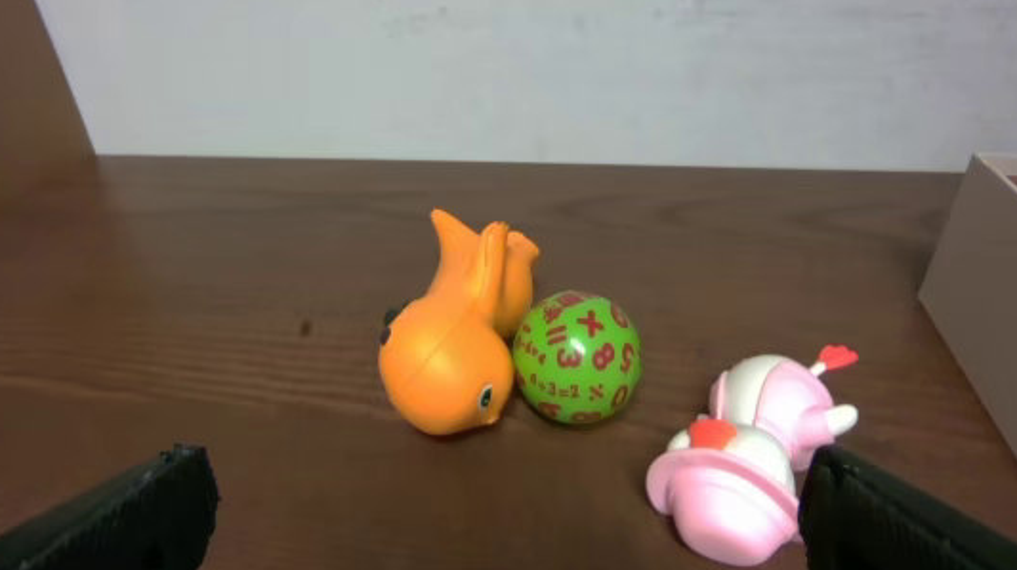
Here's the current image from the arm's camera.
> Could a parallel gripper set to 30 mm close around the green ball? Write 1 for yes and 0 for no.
0
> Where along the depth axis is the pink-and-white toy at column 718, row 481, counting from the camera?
244 mm.
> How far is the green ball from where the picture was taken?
296 mm.
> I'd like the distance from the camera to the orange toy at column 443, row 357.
295 mm.
